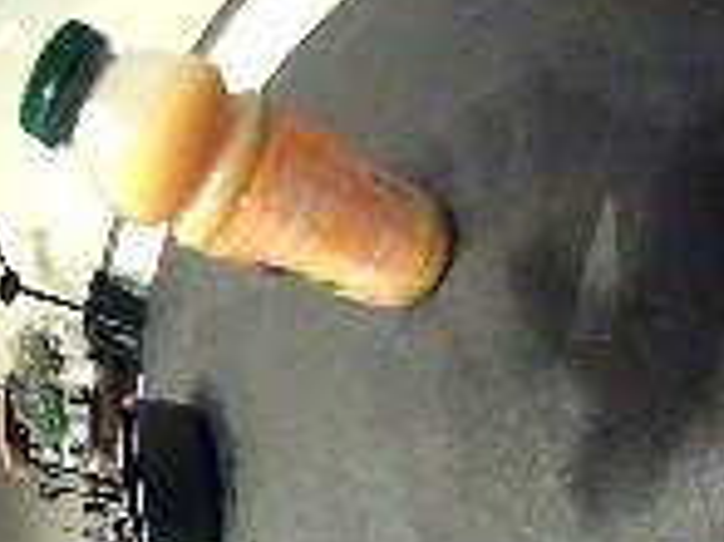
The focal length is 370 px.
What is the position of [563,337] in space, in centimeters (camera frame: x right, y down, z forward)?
(8.2, 3.0, 14.0)

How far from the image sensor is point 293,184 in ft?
0.46

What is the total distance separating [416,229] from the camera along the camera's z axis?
0.594ft

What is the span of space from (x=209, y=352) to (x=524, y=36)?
47.4 centimetres

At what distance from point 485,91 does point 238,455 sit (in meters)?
0.38

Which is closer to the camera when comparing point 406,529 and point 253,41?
point 406,529

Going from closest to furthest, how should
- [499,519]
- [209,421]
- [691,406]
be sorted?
[691,406] → [499,519] → [209,421]

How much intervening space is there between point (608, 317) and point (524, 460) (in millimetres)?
72

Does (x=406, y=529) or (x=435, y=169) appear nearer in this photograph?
(x=406, y=529)

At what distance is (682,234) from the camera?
0.11 m

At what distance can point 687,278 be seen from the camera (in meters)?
0.10

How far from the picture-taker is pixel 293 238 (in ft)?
0.49

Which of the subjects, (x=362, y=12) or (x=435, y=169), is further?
(x=362, y=12)

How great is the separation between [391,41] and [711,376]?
39.7 cm

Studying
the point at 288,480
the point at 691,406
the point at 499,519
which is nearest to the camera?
the point at 691,406

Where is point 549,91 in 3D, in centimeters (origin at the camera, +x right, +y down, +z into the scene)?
(10.1, -10.5, 18.0)

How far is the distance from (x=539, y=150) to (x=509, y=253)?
0.196 feet

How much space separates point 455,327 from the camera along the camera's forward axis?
0.19 metres

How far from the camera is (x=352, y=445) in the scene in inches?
9.03

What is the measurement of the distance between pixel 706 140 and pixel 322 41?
0.57 meters

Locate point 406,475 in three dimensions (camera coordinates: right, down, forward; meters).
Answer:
(0.016, 0.109, 0.191)

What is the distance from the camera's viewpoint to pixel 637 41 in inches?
5.55

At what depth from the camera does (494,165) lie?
196mm
